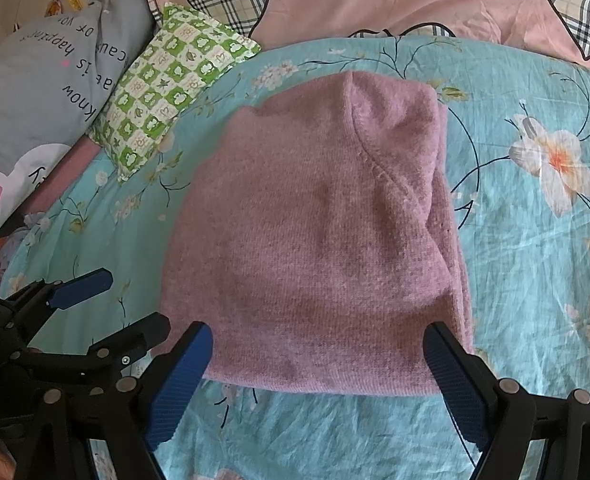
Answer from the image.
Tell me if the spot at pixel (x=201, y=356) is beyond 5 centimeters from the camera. yes
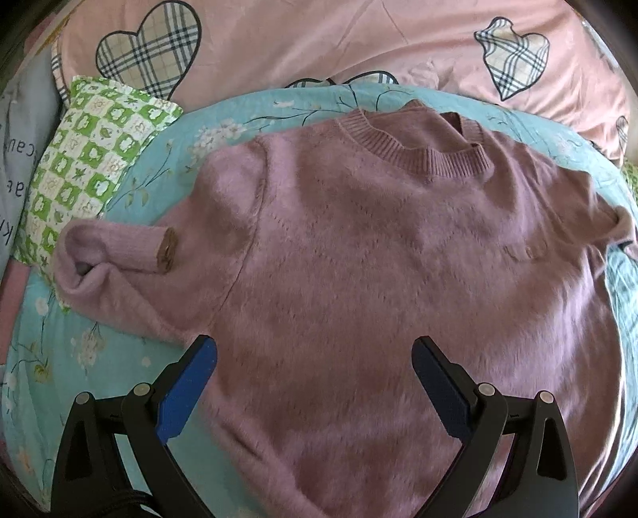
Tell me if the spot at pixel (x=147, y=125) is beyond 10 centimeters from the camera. yes
